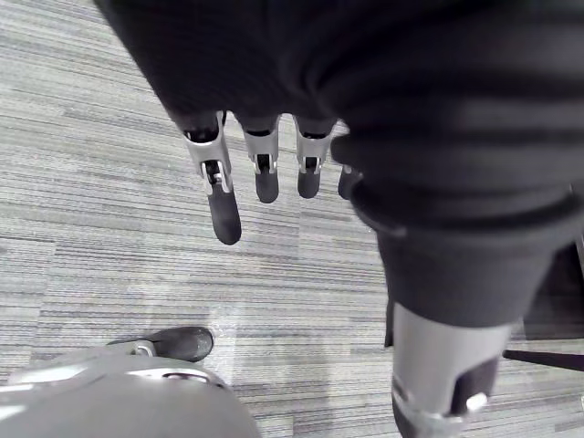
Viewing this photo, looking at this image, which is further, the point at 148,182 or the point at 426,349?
the point at 148,182

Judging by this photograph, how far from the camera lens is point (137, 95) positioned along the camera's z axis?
1.864 ft

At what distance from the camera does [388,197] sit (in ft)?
0.219

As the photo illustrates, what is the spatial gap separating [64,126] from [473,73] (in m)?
0.686

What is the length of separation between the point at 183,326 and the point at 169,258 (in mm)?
128

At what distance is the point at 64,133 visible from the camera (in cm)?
51.6

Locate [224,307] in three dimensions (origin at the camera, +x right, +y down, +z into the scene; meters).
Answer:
(-0.145, 0.153, 0.538)

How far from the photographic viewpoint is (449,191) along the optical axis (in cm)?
5.6

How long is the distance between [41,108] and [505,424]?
126.7 cm

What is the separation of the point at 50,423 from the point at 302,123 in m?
0.231

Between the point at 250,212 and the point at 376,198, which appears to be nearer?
the point at 376,198

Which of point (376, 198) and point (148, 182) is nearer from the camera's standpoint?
point (376, 198)

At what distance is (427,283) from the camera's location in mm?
66

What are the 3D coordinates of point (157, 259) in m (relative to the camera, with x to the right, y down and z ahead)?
(-0.266, 0.057, 0.520)

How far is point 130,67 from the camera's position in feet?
1.886

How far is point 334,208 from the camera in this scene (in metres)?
0.659

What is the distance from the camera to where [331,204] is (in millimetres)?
659

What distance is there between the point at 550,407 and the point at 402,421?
1098 millimetres

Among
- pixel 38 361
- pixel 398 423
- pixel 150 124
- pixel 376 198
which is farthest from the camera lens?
pixel 150 124

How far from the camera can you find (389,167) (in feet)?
0.204

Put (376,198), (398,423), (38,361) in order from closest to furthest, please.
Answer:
(376,198) < (398,423) < (38,361)

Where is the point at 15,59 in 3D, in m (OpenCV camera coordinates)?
(-0.538, -0.321, 0.512)

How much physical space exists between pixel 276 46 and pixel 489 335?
0.270ft
